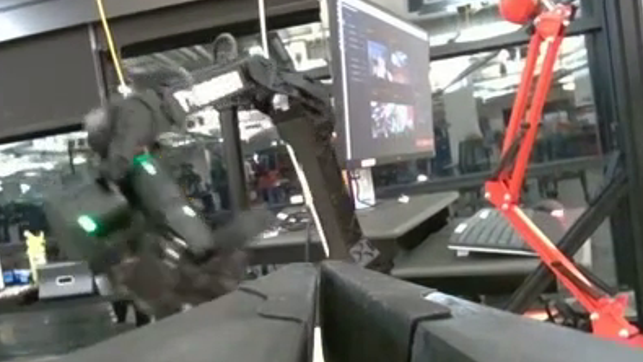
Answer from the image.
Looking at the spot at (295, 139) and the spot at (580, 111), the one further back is the spot at (580, 111).
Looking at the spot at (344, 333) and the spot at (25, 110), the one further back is the spot at (25, 110).
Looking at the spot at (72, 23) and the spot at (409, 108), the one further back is the spot at (72, 23).
